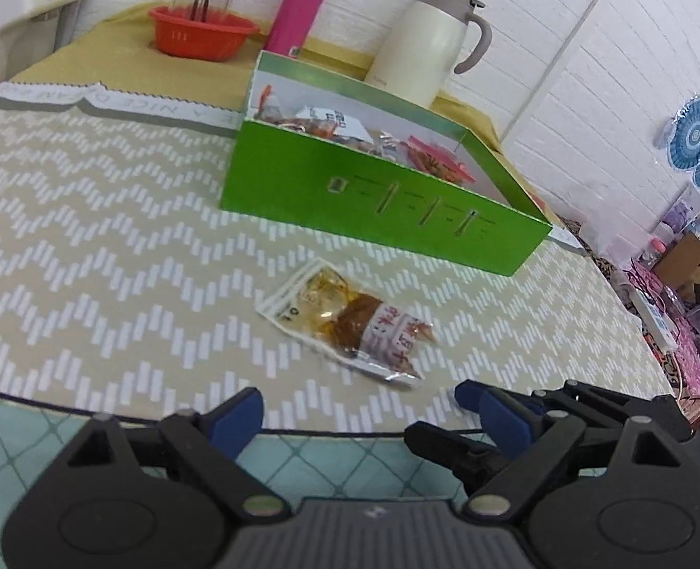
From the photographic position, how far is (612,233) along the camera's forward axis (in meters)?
0.85

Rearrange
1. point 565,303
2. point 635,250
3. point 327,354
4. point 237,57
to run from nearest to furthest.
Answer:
1. point 327,354
2. point 565,303
3. point 237,57
4. point 635,250

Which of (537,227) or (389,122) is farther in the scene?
(389,122)

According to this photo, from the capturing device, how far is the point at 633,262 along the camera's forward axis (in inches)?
41.62

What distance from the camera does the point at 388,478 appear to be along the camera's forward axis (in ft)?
0.54

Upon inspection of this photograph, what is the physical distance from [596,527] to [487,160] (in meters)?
0.43

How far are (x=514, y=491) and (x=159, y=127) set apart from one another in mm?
360

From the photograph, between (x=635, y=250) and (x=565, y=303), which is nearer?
(x=565, y=303)

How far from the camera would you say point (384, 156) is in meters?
0.33

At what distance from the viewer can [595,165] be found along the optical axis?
0.90m

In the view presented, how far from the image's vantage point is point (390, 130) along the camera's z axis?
1.444 feet

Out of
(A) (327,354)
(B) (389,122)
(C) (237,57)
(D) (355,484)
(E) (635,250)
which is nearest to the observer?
(D) (355,484)

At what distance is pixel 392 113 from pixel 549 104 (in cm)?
58.0

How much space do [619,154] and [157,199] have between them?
1.16 metres

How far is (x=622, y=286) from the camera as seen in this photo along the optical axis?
2.543 ft

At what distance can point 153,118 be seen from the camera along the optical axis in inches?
11.96

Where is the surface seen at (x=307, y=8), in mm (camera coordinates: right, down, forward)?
(-76, -440, 498)

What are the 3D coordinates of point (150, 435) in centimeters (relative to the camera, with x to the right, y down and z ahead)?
(-5.2, 3.8, 8.4)

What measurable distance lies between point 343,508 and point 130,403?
0.12 m

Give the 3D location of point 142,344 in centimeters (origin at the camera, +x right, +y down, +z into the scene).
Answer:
(-9.9, 2.7, 16.2)

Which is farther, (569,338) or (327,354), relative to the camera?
(569,338)

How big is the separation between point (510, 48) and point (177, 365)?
84.0 cm

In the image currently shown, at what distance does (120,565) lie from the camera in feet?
0.13
